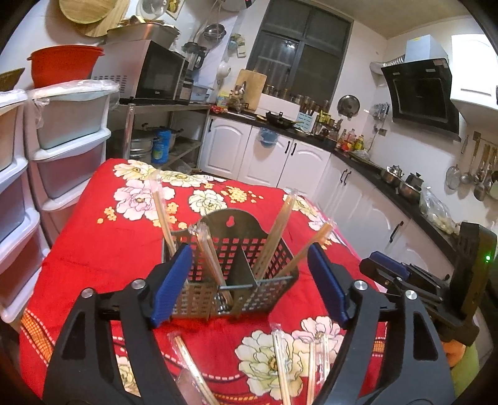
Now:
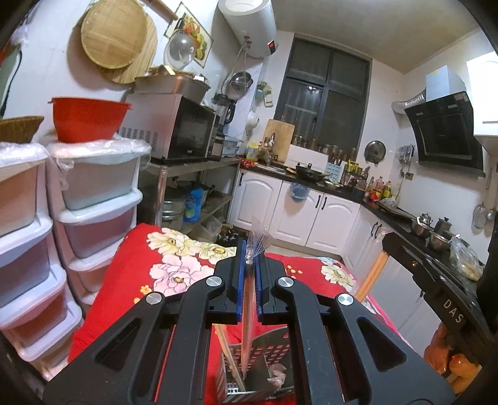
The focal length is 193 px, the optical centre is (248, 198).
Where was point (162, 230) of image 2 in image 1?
[128, 161]
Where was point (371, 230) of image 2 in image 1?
[340, 176]
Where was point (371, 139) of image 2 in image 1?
[345, 93]
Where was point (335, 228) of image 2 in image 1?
[305, 175]
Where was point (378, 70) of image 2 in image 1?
[359, 31]
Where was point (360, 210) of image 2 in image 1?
[330, 158]
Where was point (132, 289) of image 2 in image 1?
[96, 212]
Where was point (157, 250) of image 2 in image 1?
[122, 177]
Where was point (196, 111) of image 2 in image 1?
[165, 55]
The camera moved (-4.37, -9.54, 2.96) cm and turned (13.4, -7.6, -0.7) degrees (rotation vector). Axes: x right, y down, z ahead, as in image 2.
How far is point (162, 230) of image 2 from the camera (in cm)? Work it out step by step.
In image 1: (128, 161)
Lens distortion: too large to triangulate
Depth ≈ 57.8 cm
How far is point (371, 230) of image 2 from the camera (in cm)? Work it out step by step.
In image 1: (340, 176)
Lens distortion: too large to triangulate
Depth ≈ 134.9 cm
